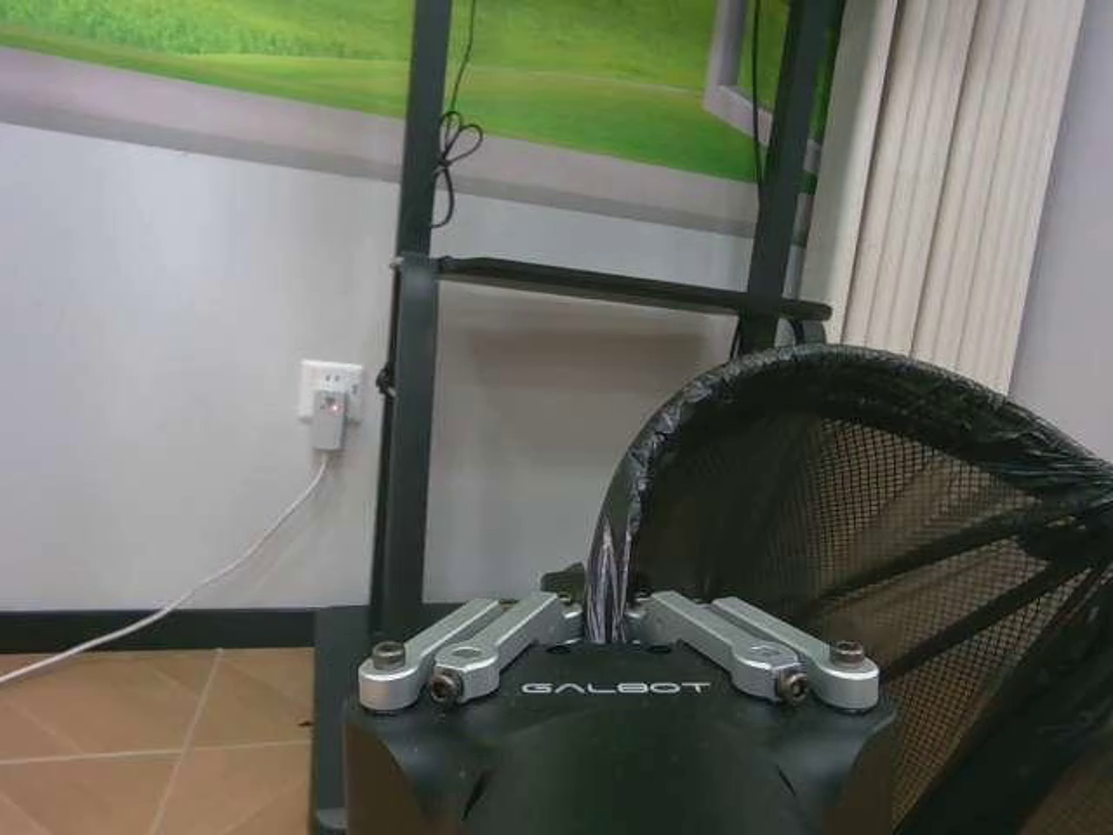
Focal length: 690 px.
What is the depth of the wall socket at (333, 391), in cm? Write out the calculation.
Actual size ≈ 8.8 cm
Opposite edges: (300, 390), (364, 392)
Size in the image = sqrt((364 - 300)^2 + (392 - 390)^2) = 64 px
Depth = focal length * actual size / size in the image = 690 * 8.8 / 64 = 94.9 cm
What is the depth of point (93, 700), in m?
0.86
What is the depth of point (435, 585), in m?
1.08
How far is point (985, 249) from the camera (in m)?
1.07
